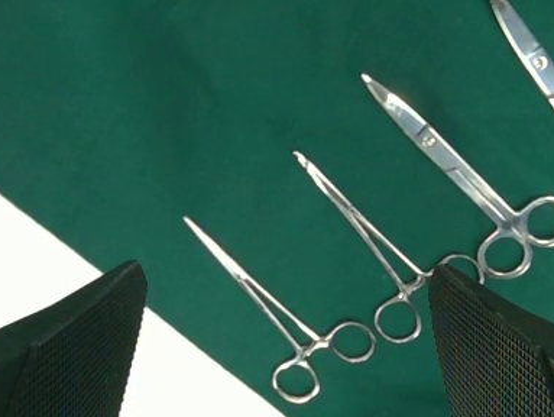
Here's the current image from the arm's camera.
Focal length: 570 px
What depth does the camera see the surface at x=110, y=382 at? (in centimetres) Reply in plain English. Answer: The distance from the camera to the surface at x=110, y=382 is 12.3 centimetres.
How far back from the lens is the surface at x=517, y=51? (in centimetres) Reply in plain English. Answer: The camera is separated from the surface at x=517, y=51 by 25.8 centimetres.
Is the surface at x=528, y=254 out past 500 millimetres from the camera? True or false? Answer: false
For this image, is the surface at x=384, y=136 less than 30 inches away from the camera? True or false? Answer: true
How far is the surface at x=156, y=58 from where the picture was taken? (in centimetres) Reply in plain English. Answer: The range from the camera to the surface at x=156, y=58 is 25.7 centimetres.
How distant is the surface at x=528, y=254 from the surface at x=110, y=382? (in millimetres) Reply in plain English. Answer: The distance of the surface at x=110, y=382 from the surface at x=528, y=254 is about 239 millimetres.
